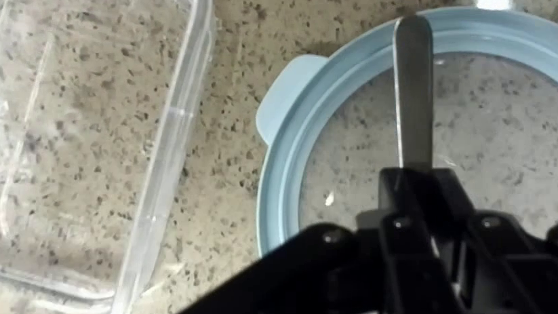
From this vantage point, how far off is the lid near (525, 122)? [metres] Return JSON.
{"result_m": 0.217}
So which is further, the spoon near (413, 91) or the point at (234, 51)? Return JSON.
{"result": "point at (234, 51)"}
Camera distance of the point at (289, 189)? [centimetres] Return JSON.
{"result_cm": 22.0}
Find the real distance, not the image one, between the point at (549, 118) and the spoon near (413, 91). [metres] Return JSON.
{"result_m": 0.086}
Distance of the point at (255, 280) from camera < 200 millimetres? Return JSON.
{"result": true}
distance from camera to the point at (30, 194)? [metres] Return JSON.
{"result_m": 0.251}
